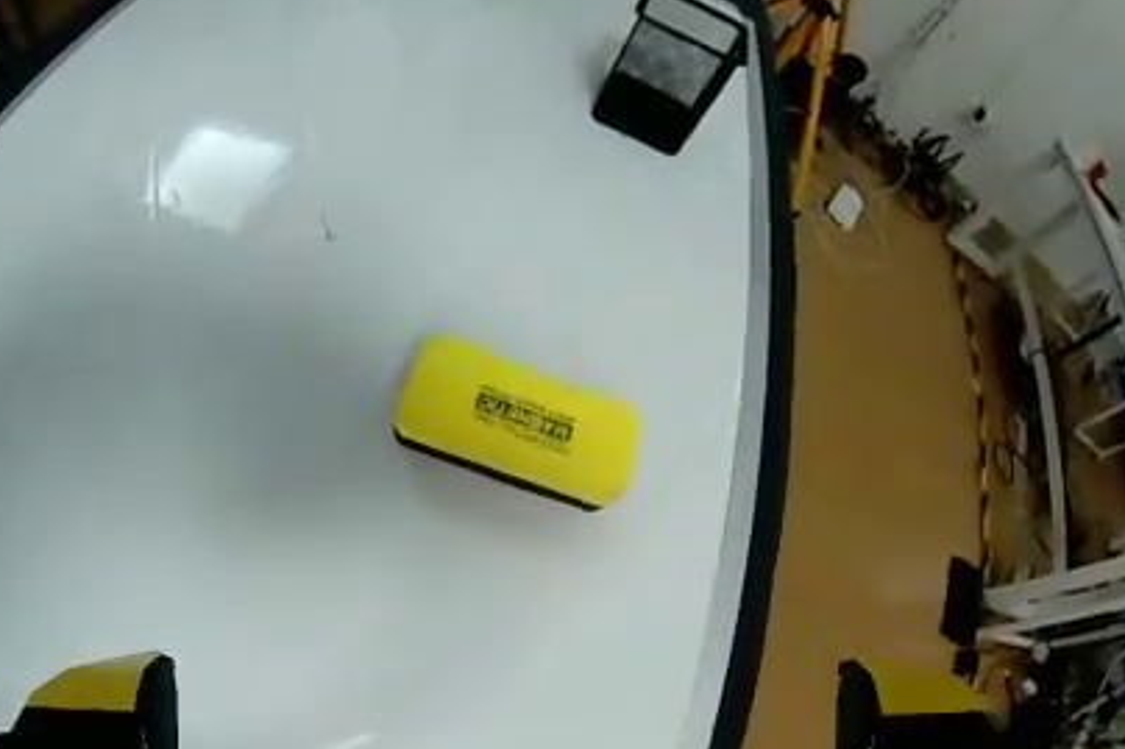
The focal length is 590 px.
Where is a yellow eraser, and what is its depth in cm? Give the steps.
Pixel: (483, 413)
Opposite edges: (408, 382), (632, 466)
Apparent span = sqrt((632 - 408)**2 + (466 - 382)**2) = 239 px
Real span ~ 10.8 cm
Distance = focal length * real span / apparent span = 590 * 10.8 / 239 = 26.7 cm
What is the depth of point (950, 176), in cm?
208.8
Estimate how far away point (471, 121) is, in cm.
35.8
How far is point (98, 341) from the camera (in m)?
0.25
